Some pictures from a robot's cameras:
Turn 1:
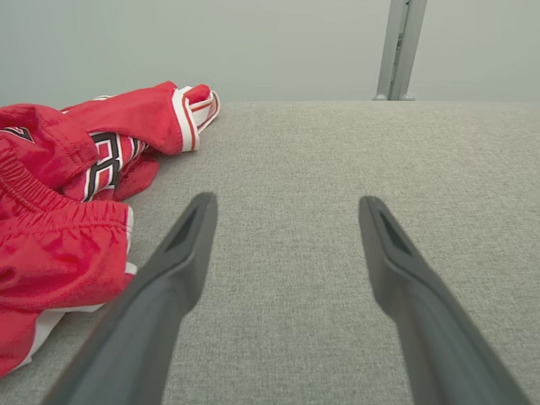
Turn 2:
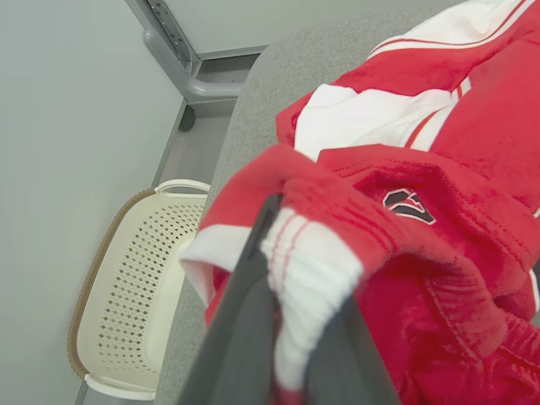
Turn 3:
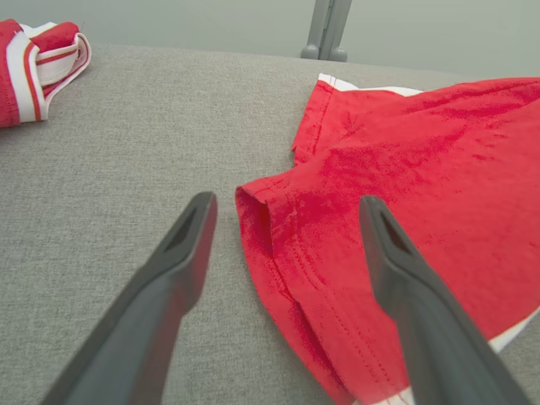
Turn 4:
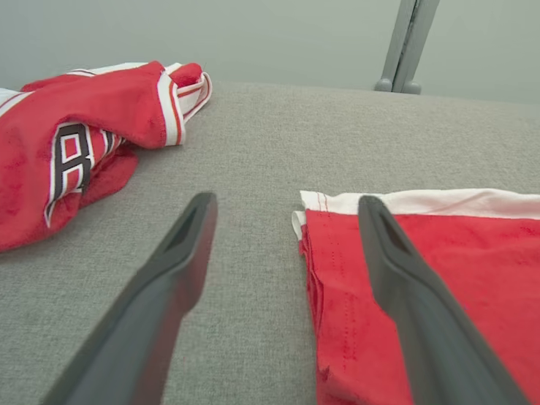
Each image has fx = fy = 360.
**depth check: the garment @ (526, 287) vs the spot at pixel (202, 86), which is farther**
The spot at pixel (202, 86)

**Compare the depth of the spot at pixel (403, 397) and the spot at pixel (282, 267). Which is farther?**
The spot at pixel (282, 267)

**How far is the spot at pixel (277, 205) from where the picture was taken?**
About 0.261 m

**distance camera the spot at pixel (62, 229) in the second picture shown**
About 0.517 m

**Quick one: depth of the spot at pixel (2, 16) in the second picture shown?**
About 0.417 m

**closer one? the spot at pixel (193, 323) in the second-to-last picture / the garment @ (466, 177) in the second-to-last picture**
The spot at pixel (193, 323) in the second-to-last picture

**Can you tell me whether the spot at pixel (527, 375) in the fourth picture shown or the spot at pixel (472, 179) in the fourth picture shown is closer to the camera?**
The spot at pixel (527, 375) in the fourth picture shown

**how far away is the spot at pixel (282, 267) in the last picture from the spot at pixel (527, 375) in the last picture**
About 0.135 m

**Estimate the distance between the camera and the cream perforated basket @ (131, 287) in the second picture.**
About 0.578 m

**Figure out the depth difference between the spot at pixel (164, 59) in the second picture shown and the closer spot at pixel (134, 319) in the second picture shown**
About 0.123 m

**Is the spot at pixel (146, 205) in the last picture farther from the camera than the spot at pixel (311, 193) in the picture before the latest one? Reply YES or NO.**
YES

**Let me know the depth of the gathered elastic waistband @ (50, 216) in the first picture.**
About 0.202 m

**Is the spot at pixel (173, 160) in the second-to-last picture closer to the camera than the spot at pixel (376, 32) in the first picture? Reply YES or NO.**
YES

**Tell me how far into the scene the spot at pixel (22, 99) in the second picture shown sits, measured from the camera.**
About 0.449 m

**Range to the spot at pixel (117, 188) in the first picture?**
About 0.284 m

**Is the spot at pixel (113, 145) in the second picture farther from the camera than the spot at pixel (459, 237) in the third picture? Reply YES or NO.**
YES

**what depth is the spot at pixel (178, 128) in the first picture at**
About 0.320 m

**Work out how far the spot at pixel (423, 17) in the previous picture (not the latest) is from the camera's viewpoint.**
About 0.747 m

